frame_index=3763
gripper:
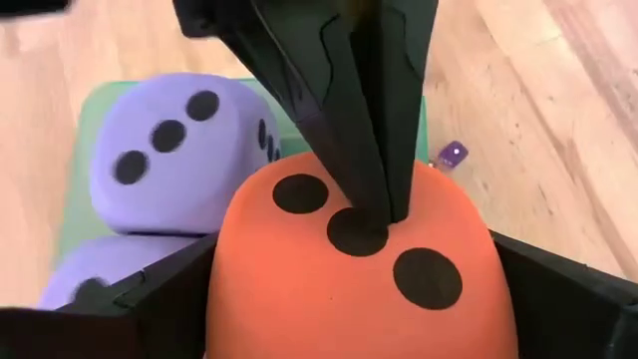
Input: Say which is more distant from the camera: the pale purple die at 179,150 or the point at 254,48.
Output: The pale purple die at 179,150.
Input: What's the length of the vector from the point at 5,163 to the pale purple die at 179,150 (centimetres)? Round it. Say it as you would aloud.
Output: Twenty centimetres.
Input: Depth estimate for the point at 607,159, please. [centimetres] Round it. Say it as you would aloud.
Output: Twenty-one centimetres.
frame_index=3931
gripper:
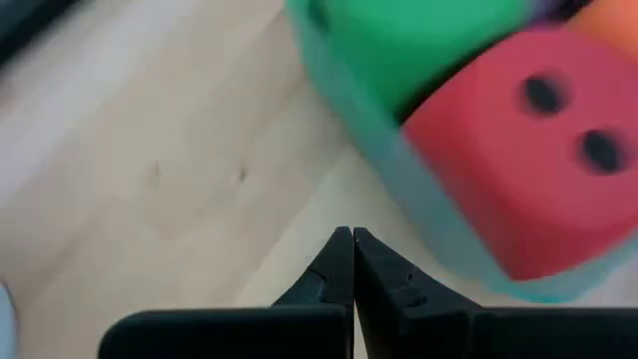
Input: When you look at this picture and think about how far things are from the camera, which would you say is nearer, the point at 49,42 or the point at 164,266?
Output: The point at 164,266.
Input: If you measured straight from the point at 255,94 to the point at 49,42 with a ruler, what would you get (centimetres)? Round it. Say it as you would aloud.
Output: Fourteen centimetres.
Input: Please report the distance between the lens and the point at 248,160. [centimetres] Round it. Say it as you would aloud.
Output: Nineteen centimetres.
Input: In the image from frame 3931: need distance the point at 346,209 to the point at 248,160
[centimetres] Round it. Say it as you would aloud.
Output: Six centimetres.
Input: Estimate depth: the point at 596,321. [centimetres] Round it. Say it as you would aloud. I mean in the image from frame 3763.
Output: Six centimetres.
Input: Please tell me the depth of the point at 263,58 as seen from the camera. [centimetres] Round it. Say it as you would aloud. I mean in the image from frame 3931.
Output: Twenty-one centimetres.
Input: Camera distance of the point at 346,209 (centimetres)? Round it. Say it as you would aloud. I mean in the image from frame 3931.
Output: Eighteen centimetres.
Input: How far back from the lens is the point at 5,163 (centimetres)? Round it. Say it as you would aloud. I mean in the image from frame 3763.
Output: Twenty-four centimetres.
